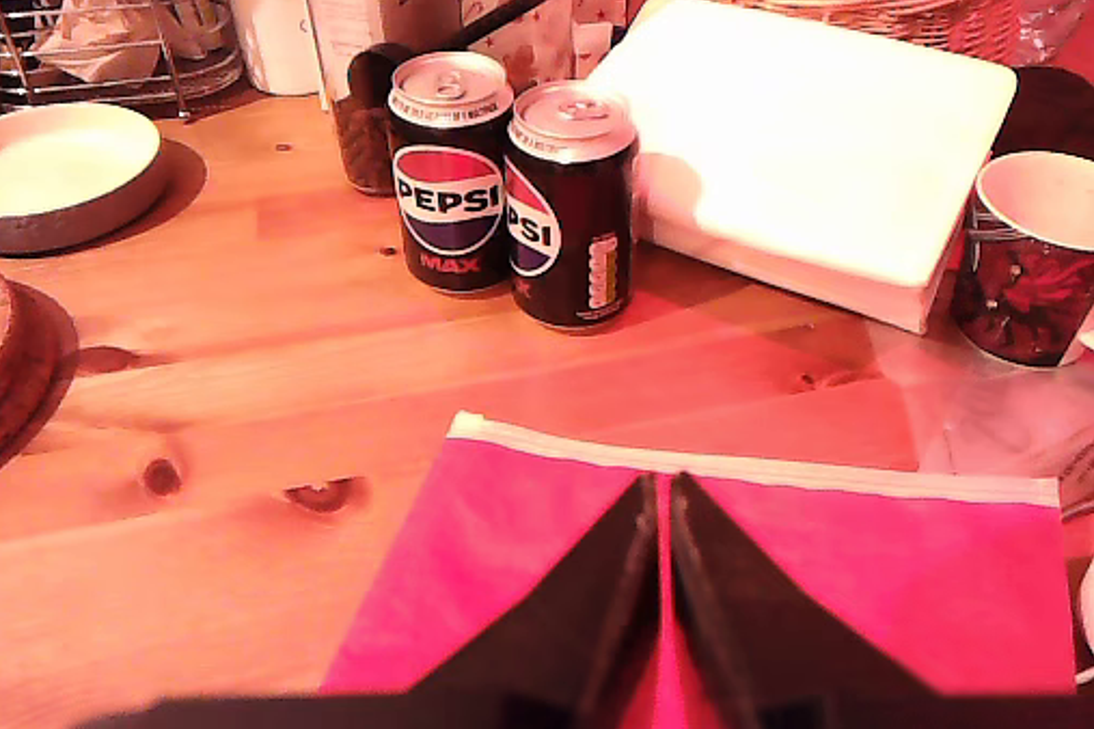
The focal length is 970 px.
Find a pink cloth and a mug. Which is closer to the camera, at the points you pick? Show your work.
Pink cloth: at (952, 583), depth ≈ 37.1 cm
Mug: at (1043, 246), depth ≈ 43.1 cm
Compare the depths: 37.1 < 43.1
Closer: pink cloth
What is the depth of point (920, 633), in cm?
35.4
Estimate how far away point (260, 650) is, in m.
0.343
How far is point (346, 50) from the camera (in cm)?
60.7
